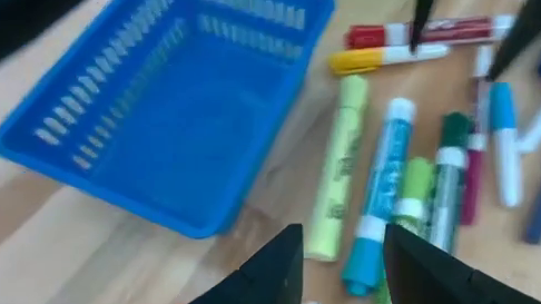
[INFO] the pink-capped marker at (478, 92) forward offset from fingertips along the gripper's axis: 15.7 centimeters
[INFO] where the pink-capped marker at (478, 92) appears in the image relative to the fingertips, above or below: above
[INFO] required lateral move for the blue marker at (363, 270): right
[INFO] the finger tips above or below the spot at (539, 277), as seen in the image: above
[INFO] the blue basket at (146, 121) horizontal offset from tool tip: left by 11.7 centimeters
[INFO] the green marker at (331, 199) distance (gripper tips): 8.7 centimeters
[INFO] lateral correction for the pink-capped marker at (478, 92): right
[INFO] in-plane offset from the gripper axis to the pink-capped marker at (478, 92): right by 10.3 centimeters, then up by 2.7 centimeters
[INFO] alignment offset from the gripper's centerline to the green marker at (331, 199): left by 0.1 centimeters, then down by 2.2 centimeters
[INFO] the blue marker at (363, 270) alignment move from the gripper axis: right by 1.5 centimeters, then down by 5.0 centimeters
